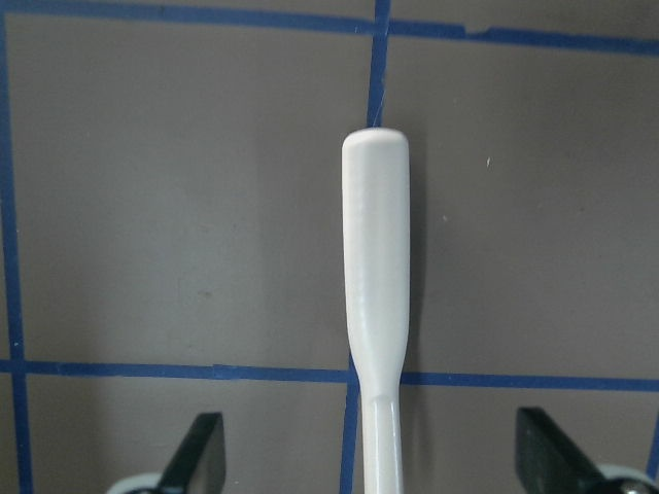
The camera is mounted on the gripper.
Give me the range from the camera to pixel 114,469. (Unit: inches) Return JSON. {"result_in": 14.1}
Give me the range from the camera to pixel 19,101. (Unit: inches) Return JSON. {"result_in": 12.1}
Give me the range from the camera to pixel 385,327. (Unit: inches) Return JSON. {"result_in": 11.5}
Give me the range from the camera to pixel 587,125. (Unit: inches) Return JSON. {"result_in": 12.8}
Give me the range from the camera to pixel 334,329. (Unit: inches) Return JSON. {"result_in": 13.6}
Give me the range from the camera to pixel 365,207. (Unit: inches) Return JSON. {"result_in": 11.2}
